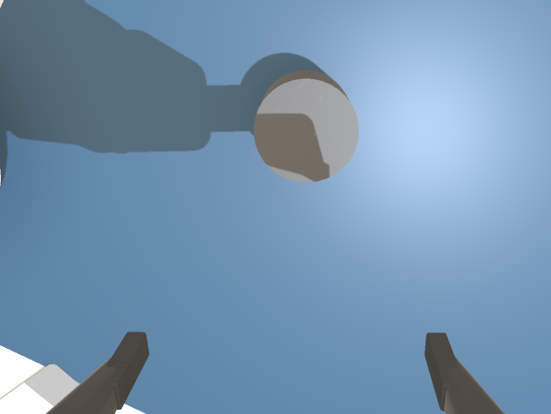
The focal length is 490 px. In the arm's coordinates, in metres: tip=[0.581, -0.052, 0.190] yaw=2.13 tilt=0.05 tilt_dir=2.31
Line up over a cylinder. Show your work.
Cylinder: at (305, 127)
Where the gripper would land: (292, 191)
Offset right in the picture ≈ 0.006 m
Offset up in the picture ≈ 0.038 m
Picture right, in the arm's axes = (cos(yaw), sin(yaw)) = (cos(2.13), sin(2.13)) = (-0.531, 0.848)
Picture up, in the arm's axes = (-sin(yaw), cos(yaw)) = (-0.848, -0.531)
Move = offset right · picture right + offset up · picture up = 0.006 · (-0.531, 0.848) + 0.038 · (-0.848, -0.531) = (-0.035, -0.015) m
Goal = tip + move = (0.581, -0.052) + (-0.035, -0.015) = (0.546, -0.067) m
Length of the move = √((-0.035)² + (-0.015)²) = 0.038 m
Already lined up (within 0.02 m)? 0.038 ≥ 0.02, so no
